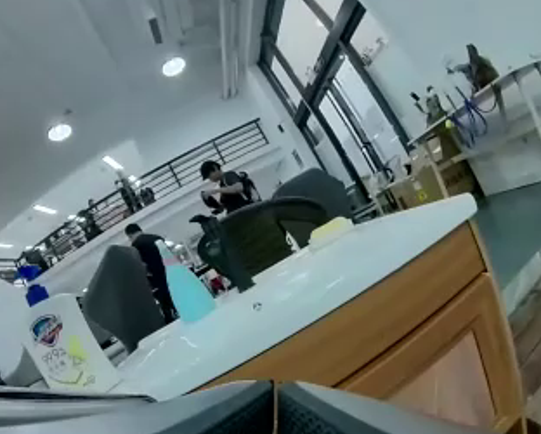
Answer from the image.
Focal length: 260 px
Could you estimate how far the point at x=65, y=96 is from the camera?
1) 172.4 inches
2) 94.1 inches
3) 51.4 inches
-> 1)
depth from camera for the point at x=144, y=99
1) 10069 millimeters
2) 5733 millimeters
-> 2)
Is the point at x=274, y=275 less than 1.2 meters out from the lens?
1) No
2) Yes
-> 2)
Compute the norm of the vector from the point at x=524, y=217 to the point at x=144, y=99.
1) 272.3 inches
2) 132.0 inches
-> 1)
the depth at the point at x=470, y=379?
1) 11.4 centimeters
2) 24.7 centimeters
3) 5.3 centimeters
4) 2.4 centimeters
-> 2)
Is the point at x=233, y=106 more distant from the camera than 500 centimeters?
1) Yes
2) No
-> 1)
